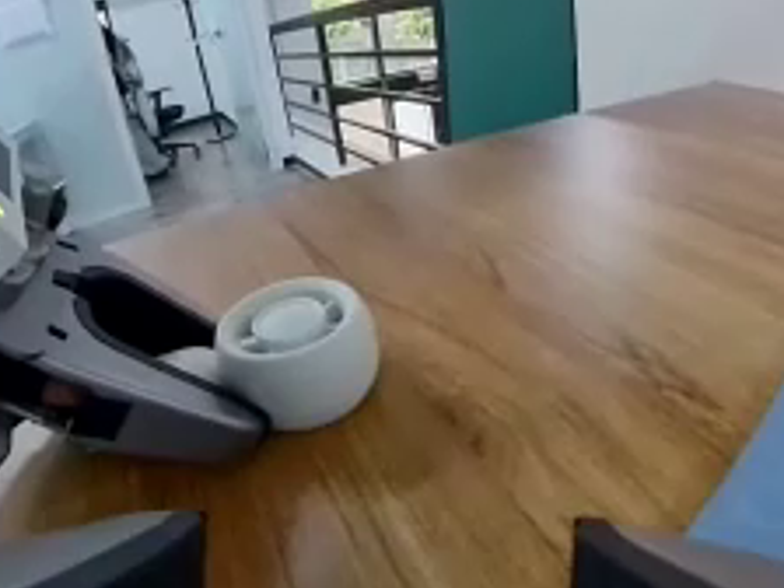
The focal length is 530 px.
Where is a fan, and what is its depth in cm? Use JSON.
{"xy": [295, 344], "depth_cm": 21.8}
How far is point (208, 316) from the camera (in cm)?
25.9
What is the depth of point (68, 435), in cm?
17.3
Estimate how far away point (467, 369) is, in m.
0.249
